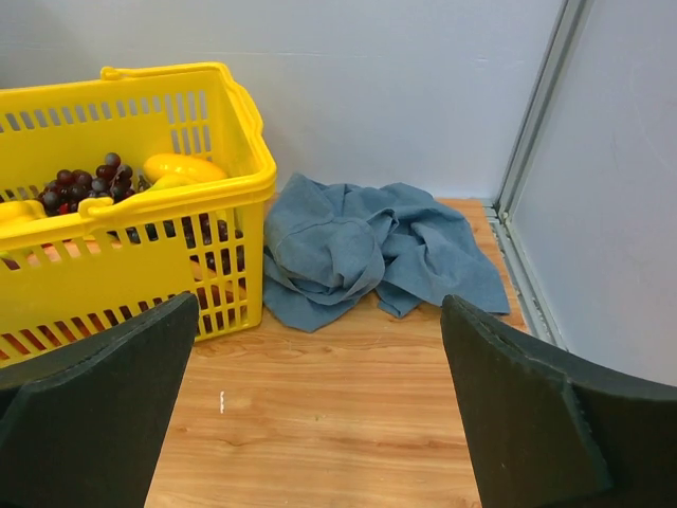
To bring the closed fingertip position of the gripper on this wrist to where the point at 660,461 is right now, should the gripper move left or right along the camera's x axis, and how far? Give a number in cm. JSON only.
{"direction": "right", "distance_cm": 5.0}

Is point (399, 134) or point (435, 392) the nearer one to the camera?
point (435, 392)

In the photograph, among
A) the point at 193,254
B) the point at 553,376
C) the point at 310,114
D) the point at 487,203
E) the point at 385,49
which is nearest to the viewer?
the point at 553,376

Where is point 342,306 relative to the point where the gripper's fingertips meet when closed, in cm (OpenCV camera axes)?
(1.5, 5.2, 38.5)

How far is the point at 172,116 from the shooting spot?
0.594m

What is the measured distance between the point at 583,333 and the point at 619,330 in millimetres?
67

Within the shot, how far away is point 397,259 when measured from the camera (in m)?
0.535

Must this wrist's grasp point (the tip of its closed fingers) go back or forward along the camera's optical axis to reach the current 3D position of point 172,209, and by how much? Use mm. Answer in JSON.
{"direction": "forward", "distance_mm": 189}

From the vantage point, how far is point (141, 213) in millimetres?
329

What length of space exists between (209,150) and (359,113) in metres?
0.250

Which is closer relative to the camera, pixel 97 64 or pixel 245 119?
pixel 245 119

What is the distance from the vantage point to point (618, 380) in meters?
0.076

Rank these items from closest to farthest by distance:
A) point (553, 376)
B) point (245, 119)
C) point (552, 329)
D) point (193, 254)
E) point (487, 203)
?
point (553, 376) < point (193, 254) < point (245, 119) < point (552, 329) < point (487, 203)

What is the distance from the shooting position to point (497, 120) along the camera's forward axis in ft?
2.241

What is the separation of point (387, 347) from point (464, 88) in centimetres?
42.8

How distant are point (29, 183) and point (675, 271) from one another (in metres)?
0.769

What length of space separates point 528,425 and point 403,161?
692 millimetres

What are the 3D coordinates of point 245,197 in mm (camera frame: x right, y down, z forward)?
(-77, -47, 356)

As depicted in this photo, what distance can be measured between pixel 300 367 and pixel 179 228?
22.5 cm

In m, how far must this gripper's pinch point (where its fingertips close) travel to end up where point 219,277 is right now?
0.306

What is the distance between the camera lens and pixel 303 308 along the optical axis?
1.709 ft

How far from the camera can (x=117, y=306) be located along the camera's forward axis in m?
0.410

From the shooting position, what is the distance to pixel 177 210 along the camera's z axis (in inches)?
13.42

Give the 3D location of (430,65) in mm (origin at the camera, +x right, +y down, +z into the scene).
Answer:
(146, -287, 631)

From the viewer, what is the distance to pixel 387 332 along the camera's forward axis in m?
0.531

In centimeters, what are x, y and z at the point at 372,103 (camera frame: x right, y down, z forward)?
(6.1, -24.3, 67.3)

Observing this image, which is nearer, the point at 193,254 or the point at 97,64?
the point at 193,254
